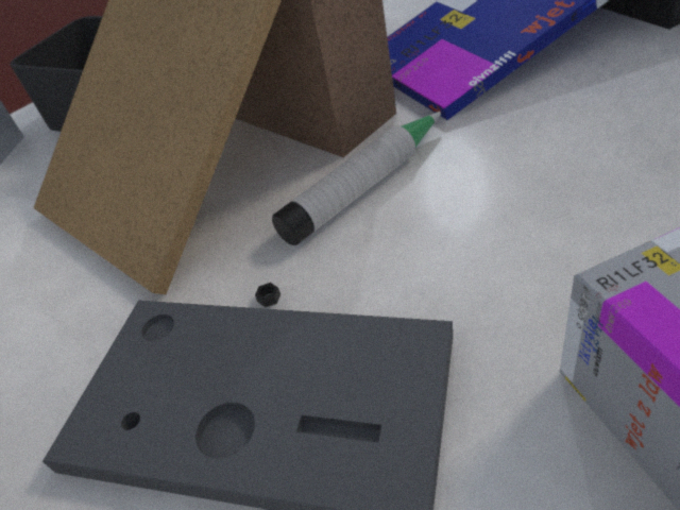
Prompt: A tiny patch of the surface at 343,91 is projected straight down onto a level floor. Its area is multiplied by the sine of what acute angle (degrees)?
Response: 0°

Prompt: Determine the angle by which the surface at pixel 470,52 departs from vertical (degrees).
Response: 77°

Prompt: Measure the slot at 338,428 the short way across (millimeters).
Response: 7 mm

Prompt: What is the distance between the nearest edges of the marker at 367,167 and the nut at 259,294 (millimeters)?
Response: 26 mm

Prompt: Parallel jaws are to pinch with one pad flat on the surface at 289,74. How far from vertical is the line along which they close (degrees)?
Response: 90°

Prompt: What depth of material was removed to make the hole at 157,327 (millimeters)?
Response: 3 mm

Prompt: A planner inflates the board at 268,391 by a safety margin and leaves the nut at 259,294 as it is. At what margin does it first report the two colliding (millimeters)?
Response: 8 mm

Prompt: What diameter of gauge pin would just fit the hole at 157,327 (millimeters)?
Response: 14 mm

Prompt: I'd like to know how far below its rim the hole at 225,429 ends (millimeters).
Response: 5 mm

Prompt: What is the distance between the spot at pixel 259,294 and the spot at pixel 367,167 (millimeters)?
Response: 87 mm

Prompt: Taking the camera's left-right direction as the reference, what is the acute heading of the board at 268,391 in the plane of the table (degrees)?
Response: 13°

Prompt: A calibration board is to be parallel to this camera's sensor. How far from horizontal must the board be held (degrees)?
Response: 46°

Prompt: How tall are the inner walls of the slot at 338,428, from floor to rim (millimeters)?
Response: 4 mm

